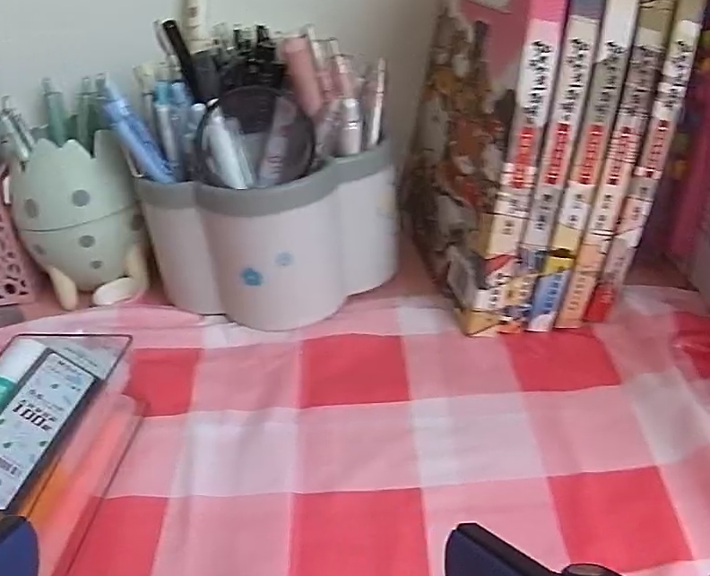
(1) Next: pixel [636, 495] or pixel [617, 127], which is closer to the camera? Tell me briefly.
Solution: Pixel [636, 495] is in front.
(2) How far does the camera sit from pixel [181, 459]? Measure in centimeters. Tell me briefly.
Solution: The depth is 29.8 cm.
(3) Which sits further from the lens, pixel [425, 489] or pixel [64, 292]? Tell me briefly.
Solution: Pixel [64, 292] is further away.
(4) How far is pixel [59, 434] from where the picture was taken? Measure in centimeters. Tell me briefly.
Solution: Around 24.9 cm.
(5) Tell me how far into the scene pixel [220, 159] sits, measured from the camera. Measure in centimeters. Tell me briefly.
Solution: Estimated at 34.3 cm.
